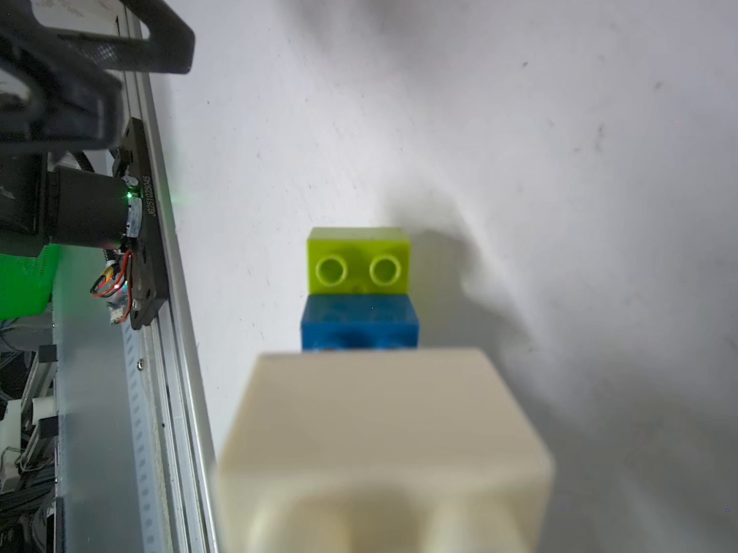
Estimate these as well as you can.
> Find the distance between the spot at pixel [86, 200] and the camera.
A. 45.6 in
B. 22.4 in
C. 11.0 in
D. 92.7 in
C
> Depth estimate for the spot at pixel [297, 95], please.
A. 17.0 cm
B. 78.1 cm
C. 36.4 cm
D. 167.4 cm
A
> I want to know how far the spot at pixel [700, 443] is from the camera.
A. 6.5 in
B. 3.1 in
B
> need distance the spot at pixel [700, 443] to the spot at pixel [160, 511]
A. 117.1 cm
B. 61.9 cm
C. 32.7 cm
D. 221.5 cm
C
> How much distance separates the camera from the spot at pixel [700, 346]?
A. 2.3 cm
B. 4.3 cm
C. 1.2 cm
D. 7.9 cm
D
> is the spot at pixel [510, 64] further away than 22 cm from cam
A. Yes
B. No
B
